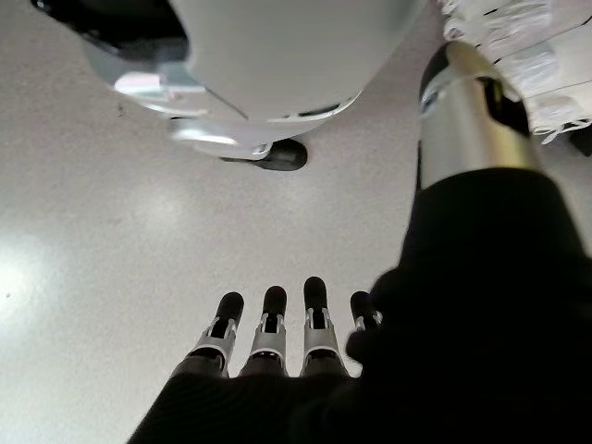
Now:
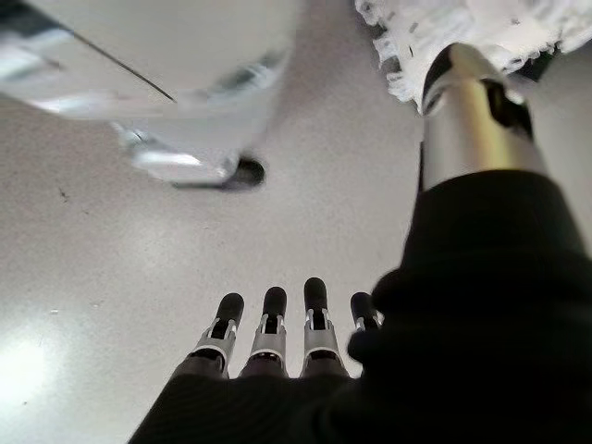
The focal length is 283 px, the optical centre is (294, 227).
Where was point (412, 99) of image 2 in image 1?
hidden
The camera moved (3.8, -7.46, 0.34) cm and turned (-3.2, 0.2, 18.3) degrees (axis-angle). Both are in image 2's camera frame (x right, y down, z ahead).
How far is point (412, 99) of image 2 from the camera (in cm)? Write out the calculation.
Same point in image 1: hidden, so can't triangulate
Depth by eye: about 57.3 cm
